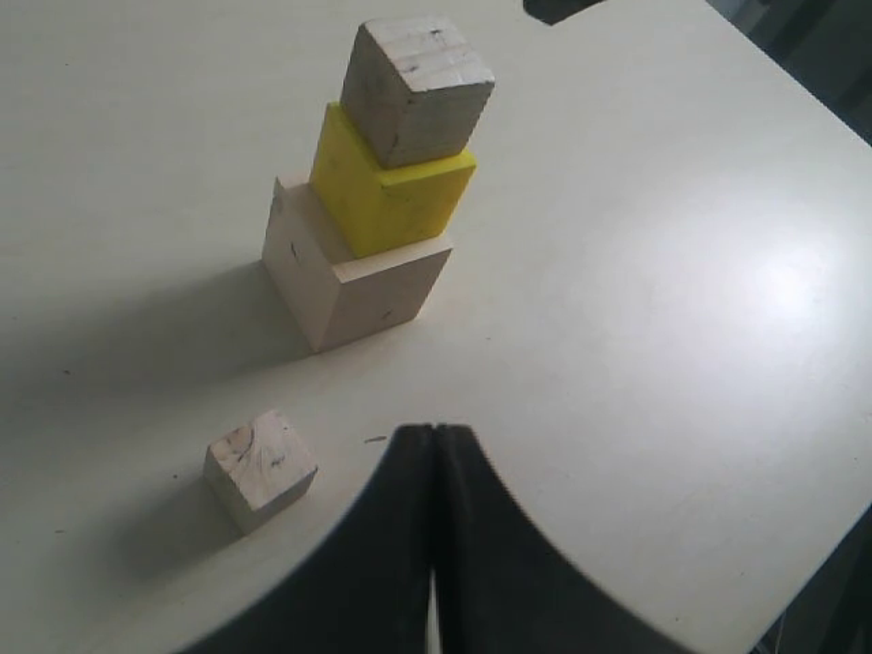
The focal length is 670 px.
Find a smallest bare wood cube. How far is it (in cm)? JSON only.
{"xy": [260, 470], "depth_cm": 32.8}
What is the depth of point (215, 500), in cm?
35.1
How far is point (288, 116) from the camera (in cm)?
53.4
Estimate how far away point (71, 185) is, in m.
0.434
